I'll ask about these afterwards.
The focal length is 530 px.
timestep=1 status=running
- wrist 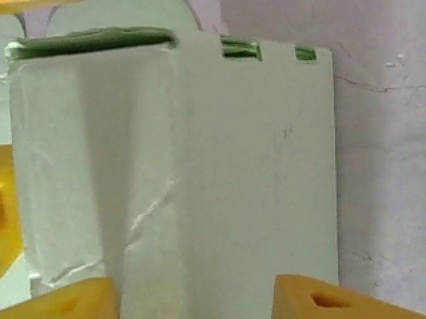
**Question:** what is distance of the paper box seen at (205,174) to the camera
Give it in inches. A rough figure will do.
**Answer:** 4

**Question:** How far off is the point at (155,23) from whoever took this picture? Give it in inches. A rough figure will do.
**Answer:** 8

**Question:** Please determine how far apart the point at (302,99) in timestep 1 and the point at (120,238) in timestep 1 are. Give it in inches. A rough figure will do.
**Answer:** 3

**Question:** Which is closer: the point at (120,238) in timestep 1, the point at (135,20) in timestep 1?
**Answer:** point at (120,238) in timestep 1

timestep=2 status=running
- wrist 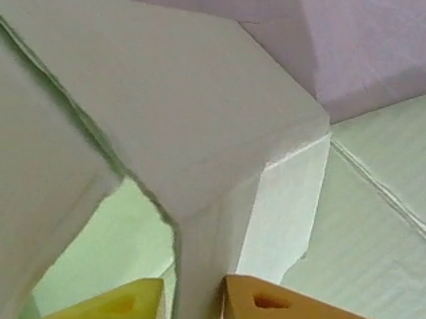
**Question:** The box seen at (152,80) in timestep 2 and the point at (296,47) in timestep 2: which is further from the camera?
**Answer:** point at (296,47) in timestep 2

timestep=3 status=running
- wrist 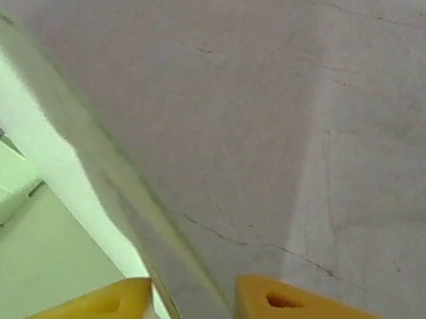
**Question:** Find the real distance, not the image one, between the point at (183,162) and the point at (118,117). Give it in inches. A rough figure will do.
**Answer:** 2

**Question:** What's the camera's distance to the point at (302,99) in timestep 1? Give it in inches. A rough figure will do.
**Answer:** 6

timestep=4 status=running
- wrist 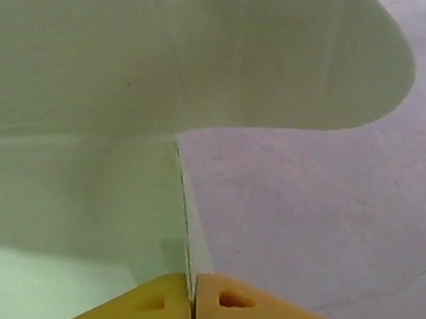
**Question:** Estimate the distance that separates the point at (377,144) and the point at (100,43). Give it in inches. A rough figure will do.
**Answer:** 7

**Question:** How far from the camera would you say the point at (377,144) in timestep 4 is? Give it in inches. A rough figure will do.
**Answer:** 9

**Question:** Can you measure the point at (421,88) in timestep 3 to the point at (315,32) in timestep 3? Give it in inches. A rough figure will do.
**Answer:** 2

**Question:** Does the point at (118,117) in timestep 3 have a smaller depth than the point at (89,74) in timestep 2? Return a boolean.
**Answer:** false

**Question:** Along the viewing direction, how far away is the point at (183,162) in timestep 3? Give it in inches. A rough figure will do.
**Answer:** 10

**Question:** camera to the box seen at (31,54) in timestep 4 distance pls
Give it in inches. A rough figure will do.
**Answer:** 3

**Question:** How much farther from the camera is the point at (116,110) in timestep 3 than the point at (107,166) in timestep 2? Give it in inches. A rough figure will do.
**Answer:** 8

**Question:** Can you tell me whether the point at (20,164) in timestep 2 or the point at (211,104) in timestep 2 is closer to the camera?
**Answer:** point at (20,164) in timestep 2

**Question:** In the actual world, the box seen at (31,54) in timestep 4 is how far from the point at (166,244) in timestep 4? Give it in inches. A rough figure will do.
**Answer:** 2

